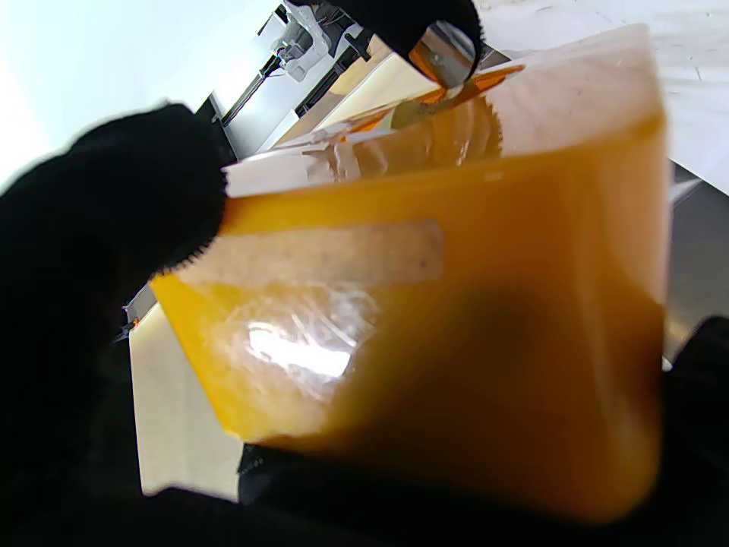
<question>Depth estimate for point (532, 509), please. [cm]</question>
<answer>6.9 cm or so.</answer>
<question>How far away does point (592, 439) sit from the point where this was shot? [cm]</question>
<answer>6.2 cm from the camera.</answer>
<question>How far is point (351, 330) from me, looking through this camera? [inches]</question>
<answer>About 2.8 in from the camera.</answer>
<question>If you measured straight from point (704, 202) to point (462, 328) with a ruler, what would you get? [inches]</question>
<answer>Roughly 23.0 in in a straight line.</answer>
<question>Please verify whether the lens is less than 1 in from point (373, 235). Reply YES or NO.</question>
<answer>NO</answer>
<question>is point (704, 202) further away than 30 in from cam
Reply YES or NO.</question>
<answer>NO</answer>
